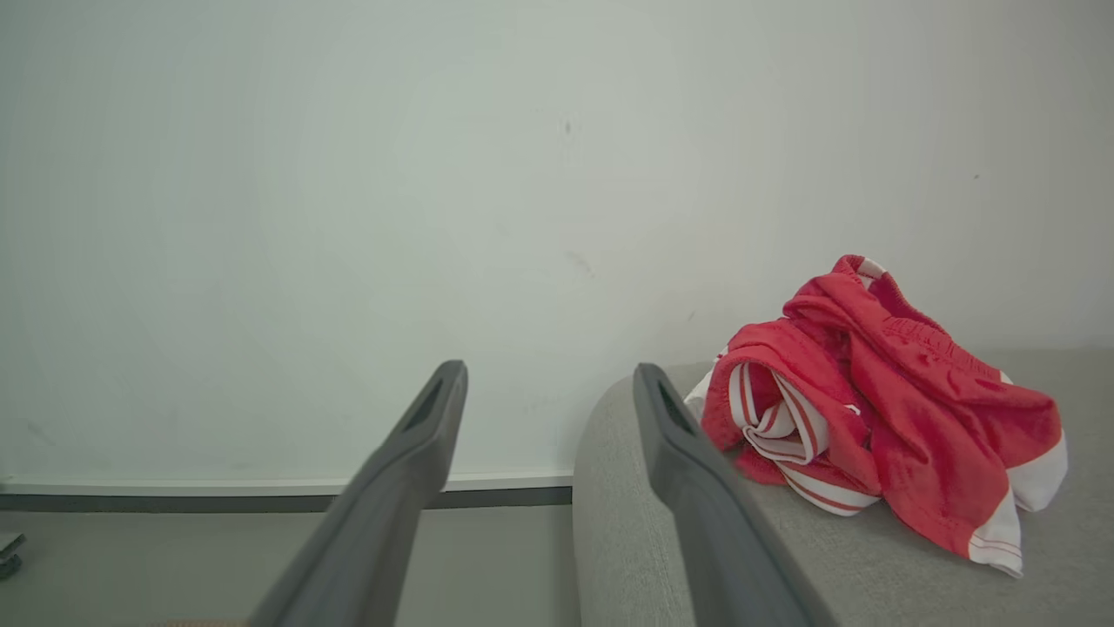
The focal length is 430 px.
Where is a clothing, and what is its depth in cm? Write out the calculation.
Position in the image: (869, 419)
Edge pixels: (832, 513), (960, 347)
Apparent span = √((960 − 832)² + (513 − 347)²) = 210 px
Actual span ≈ 13.0 cm
Distance = focal length × actual span ÷ apparent span = 430 × 13.0 ÷ 210 = 26.6 cm
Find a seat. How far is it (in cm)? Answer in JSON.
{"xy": [869, 575], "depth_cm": 23.6}
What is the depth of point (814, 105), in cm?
49.6
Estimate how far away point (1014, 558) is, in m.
0.221
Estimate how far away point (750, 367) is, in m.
0.284
